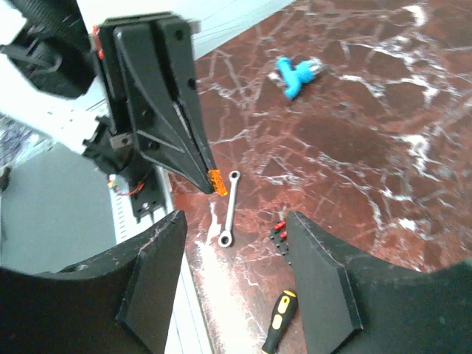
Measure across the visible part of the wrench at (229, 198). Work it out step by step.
Real size: about 13.8 cm
Endpoints: (224, 247), (233, 171)
Apparent size = sqrt((233 - 224)^2 + (247 - 171)^2) = 77 px
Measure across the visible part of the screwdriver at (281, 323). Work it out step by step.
Real size: about 2.2 cm
Endpoints: (271, 318), (287, 326)
Apparent size = sqrt((287 - 271)^2 + (326 - 318)^2) = 18 px
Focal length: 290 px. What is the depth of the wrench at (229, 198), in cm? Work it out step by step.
Depth = focal length * real size / apparent size = 290 * 13.8 / 77 = 52.0 cm
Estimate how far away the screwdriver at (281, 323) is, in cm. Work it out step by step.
Depth = focal length * real size / apparent size = 290 * 2.2 / 18 = 35.4 cm
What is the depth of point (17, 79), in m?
0.405
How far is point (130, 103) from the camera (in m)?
0.216
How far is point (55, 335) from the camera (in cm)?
4.9
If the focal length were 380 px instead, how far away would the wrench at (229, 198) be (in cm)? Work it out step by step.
Depth = focal length * real size / apparent size = 380 * 13.8 / 77 = 68.1 cm
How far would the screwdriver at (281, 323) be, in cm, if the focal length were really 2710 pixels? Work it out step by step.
Depth = focal length * real size / apparent size = 2710 * 2.2 / 18 = 331.2 cm
